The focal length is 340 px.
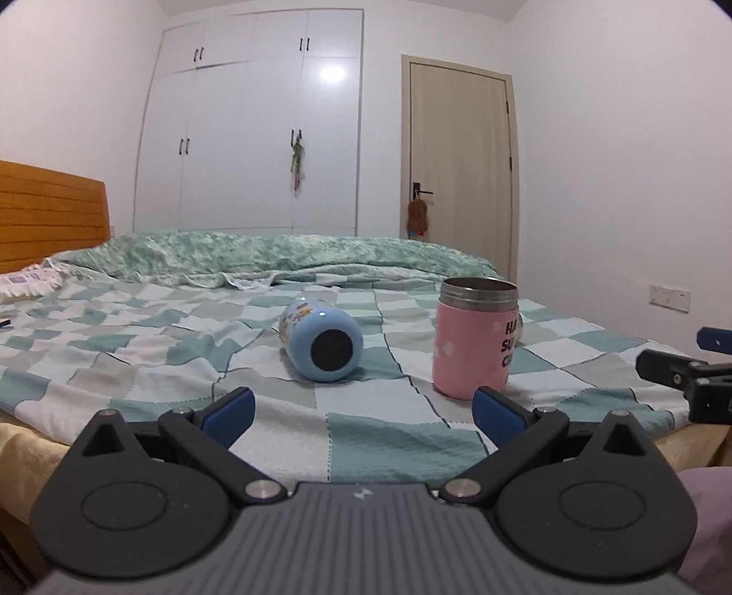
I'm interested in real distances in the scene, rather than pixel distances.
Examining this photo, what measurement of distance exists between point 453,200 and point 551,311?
1.858 m

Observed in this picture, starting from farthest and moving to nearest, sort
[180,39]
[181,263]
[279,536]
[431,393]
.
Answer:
1. [180,39]
2. [181,263]
3. [431,393]
4. [279,536]

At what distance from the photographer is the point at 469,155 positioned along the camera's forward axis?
2311 millimetres

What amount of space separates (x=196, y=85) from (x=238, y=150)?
29.13 inches

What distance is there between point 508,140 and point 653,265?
63.21 inches

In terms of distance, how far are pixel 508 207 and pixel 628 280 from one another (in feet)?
4.059

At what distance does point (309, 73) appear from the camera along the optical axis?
2.099m

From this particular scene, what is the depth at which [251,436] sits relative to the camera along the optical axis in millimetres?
234

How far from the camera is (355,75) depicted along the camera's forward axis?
2135mm

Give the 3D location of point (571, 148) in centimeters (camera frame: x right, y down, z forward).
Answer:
(131.7, -99.7, 172.2)

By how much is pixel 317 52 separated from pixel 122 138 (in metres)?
1.606

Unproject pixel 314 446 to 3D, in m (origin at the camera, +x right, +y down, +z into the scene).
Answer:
(-0.036, 0.100, 0.226)

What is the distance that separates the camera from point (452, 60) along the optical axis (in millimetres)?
2161

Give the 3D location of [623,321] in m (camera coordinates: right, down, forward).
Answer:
(1.335, 0.082, 1.394)

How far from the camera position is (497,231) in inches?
95.39

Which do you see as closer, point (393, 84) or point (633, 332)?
point (633, 332)

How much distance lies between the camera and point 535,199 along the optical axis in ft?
7.303

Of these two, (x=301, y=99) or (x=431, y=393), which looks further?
(x=301, y=99)

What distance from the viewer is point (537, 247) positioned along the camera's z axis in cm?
223.6

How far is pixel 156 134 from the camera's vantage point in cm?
206.7

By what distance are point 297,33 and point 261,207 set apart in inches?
58.04

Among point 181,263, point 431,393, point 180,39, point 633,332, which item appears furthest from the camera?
point 180,39

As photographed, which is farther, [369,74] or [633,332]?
[369,74]
